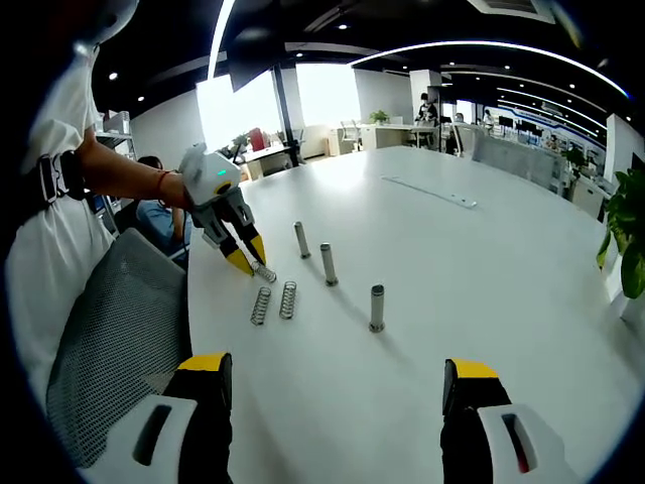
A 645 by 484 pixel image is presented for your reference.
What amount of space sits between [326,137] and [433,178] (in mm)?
4643

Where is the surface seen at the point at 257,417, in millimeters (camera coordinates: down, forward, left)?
(146, 146, 68)

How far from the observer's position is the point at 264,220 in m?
0.469

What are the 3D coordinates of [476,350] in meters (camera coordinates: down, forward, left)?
(0.096, 0.168, -0.149)

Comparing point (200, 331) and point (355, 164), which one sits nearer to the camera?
point (200, 331)

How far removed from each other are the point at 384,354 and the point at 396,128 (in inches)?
157.66

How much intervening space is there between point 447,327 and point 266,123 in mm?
4592

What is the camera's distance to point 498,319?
0.619 feet

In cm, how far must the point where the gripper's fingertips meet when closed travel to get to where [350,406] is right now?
7.3

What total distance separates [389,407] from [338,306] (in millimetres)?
131

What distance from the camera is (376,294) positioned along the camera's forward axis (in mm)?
182

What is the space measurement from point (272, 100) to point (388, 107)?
2989mm

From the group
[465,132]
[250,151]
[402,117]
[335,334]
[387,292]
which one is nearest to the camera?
[335,334]

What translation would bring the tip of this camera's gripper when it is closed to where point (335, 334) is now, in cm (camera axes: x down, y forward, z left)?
(2.0, 9.1, 0.0)

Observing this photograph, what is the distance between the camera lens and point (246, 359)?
199mm

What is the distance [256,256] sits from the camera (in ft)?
1.036

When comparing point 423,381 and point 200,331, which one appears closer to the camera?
point 423,381

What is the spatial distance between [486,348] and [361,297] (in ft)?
0.525

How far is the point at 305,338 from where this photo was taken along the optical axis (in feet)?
0.711

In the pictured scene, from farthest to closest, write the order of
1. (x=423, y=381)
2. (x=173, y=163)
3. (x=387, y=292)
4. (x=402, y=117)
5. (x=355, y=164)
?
(x=402, y=117) > (x=173, y=163) > (x=355, y=164) > (x=387, y=292) > (x=423, y=381)

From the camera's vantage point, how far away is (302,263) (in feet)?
1.055

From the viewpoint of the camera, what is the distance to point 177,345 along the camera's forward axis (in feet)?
0.726

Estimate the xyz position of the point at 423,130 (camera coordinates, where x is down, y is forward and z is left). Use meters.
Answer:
(-2.353, 3.196, -1.706)

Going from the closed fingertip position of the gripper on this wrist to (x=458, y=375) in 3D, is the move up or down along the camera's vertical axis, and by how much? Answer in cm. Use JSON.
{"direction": "up", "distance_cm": 1.7}

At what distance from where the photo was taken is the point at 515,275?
23.3 cm

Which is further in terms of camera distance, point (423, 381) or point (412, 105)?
point (412, 105)

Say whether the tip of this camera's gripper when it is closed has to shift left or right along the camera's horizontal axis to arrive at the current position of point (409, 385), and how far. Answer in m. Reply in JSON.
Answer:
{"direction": "right", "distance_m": 0.066}
